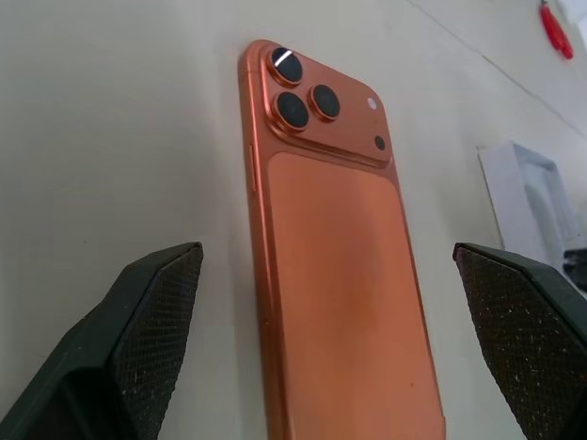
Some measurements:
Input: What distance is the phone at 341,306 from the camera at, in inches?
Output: 4.9 in
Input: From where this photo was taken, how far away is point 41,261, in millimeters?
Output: 84 mm
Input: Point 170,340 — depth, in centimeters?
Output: 7.7 cm
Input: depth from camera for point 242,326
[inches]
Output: 4.3 in
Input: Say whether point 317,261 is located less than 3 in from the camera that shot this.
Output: no
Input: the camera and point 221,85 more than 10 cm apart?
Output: yes
